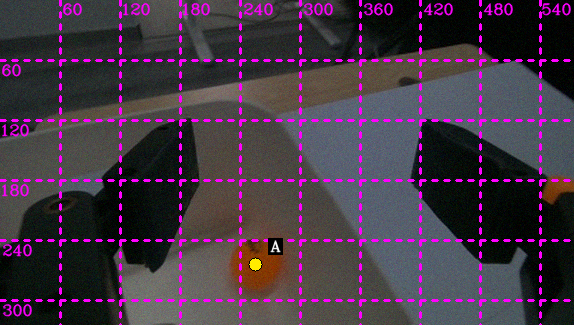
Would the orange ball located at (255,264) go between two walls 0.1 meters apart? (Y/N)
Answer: Y.
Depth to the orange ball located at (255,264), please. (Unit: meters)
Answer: 0.238 meters.
